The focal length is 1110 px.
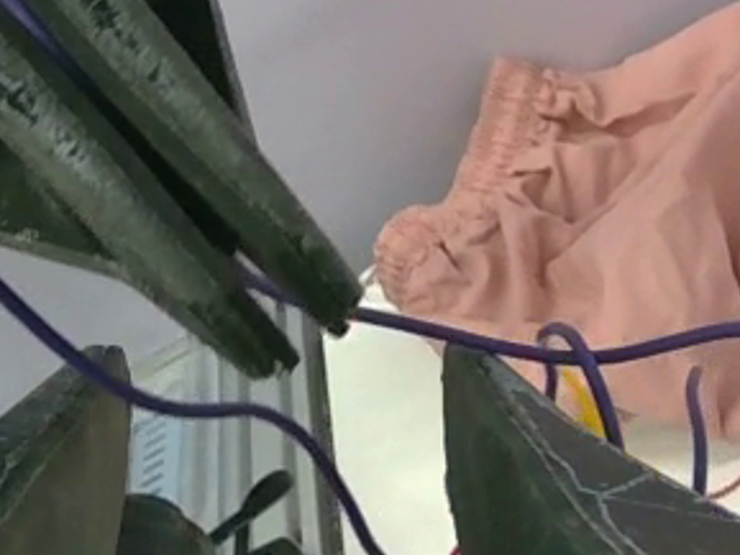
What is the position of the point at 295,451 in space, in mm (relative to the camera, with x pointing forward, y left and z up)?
(615, 42, -96)

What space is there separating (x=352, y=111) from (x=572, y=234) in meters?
0.173

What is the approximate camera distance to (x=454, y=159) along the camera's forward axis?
0.693m

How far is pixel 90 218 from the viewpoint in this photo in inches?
3.99

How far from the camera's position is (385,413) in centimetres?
59.8

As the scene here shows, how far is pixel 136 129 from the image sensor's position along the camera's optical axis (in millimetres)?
101

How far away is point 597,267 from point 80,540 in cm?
39.5

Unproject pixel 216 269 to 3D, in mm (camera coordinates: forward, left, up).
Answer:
(100, 14, 1)

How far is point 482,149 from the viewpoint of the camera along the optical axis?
0.635m

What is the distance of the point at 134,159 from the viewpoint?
0.099 m

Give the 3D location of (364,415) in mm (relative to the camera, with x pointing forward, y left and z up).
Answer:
(606, 4, -75)

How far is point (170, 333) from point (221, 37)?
620 mm

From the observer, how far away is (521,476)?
0.324ft

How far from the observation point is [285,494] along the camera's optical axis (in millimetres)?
592

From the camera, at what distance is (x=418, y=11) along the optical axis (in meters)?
0.631

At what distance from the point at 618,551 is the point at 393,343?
0.554 metres

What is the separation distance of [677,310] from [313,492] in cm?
22.0
